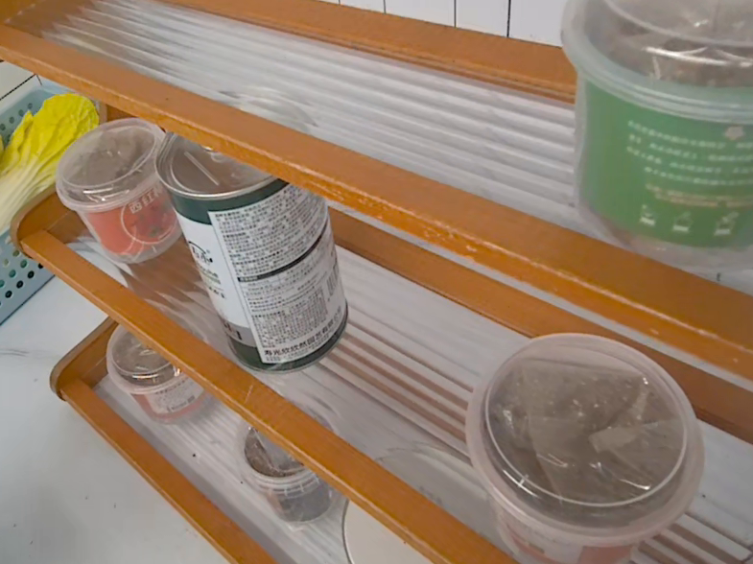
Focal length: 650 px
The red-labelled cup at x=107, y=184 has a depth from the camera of 0.40 m.
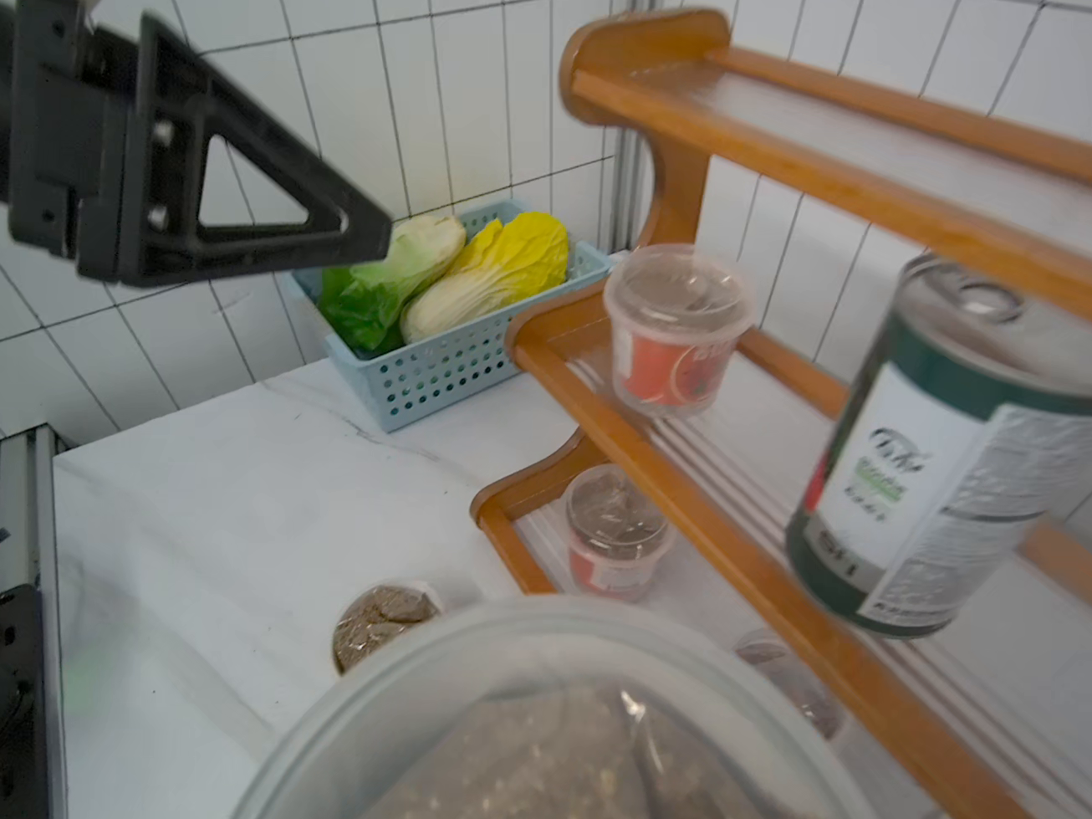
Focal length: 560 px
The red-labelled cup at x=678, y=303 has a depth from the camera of 0.30 m.
